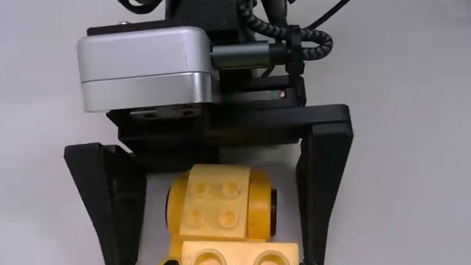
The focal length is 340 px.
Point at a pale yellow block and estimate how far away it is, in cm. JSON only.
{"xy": [216, 198], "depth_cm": 17.1}
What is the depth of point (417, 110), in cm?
23.8
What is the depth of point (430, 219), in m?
0.196
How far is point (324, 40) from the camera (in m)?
0.162
